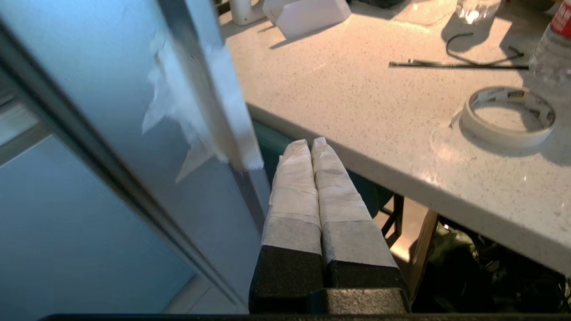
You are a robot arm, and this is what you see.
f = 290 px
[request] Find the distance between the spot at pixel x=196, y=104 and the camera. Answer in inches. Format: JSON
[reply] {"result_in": 5.4}
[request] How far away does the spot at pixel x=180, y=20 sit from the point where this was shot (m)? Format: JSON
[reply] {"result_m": 0.108}
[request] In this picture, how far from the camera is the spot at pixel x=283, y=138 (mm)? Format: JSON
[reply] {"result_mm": 416}
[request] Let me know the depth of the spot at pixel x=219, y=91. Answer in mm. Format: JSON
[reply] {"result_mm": 129}
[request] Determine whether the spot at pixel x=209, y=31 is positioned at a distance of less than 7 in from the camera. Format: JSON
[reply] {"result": true}
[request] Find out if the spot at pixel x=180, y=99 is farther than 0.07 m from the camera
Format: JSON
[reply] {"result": true}
